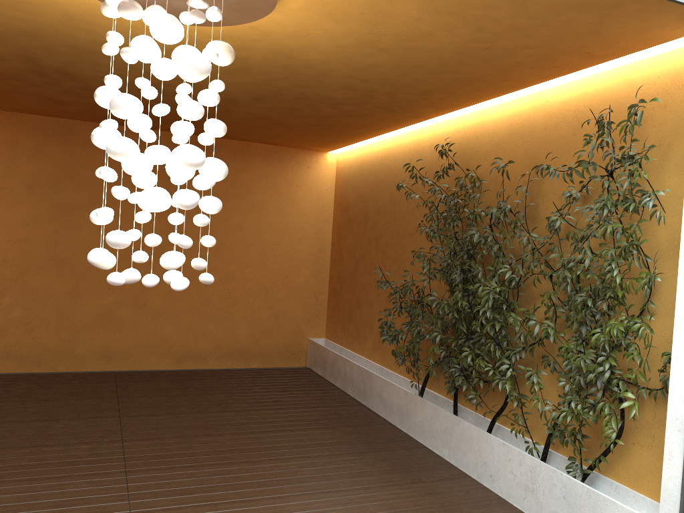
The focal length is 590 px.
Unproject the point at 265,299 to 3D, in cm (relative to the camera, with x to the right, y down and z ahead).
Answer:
(-103, 58, 798)

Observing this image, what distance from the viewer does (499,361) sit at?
4395 mm

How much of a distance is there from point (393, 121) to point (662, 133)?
2899mm

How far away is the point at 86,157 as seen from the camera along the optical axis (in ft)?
23.2

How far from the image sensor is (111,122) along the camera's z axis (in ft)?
8.78

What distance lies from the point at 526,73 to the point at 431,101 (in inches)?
42.7

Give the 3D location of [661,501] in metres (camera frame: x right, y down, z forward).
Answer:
(1.66, 1.27, 3.07)

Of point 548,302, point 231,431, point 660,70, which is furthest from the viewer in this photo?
point 231,431

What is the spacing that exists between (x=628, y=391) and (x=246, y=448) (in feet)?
9.95

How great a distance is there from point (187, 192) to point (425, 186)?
3.70 m

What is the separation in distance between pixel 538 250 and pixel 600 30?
156 centimetres

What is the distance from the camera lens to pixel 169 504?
3794 millimetres

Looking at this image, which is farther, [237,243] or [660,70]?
[237,243]

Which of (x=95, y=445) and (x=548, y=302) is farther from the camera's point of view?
(x=95, y=445)

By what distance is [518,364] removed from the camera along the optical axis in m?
4.54

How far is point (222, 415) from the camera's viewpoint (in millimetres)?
5732

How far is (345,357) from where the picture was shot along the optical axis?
24.9 feet

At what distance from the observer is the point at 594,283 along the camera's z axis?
3.89 m

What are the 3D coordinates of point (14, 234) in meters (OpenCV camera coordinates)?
(-3.77, -0.25, 6.82)

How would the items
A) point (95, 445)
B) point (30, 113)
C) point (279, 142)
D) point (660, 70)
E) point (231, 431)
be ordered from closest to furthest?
1. point (660, 70)
2. point (95, 445)
3. point (231, 431)
4. point (30, 113)
5. point (279, 142)

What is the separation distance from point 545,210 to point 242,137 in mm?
4348

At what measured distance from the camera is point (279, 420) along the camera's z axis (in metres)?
5.70

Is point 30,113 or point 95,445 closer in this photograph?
point 95,445
